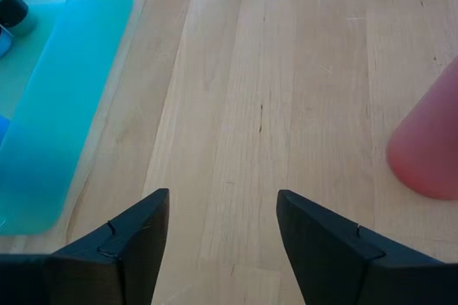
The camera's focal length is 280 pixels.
Operator: In the wrist camera, up or down from the end effector centerline, how far is the pink bottle, in inches?
Robot: up 0.6 in
Operator: Horizontal alignment with the pink bottle requires moving which way, left or right?
Robot: right
